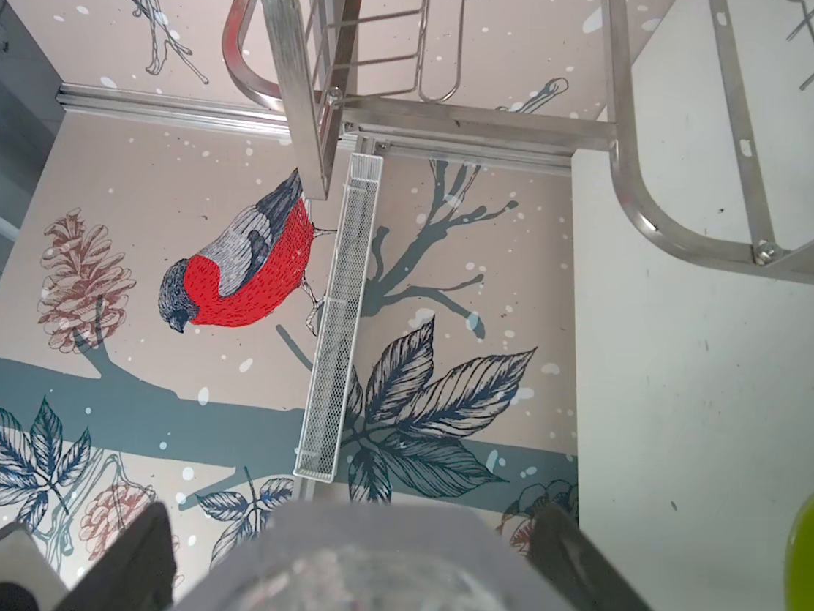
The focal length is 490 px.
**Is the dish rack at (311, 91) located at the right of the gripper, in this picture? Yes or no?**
no

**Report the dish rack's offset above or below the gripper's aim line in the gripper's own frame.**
2.0 in up

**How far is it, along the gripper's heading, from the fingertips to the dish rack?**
5.6 in

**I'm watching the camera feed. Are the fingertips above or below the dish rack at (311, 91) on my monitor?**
below

